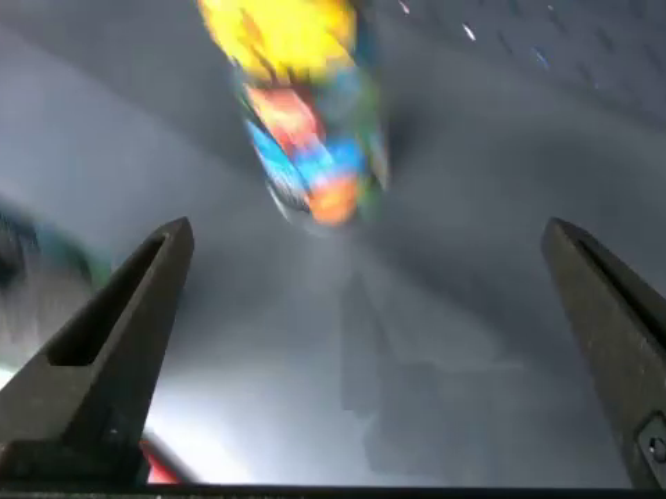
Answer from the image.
From where the camera stands, is the spot at pixel column 323, row 246 or the spot at pixel column 526, row 399 closer? The spot at pixel column 526, row 399
What's the z-distance of the spot at pixel column 473, row 56 from the camera? 289 mm
Check if the spot at pixel column 391, row 63 is closer to camera than the spot at pixel column 396, row 261. Return a boolean. False
Check: the spot at pixel column 462, row 130 nearer than 100 mm to camera? Return a boolean. False
Depth reading at the spot at pixel column 582, row 244? 110 mm
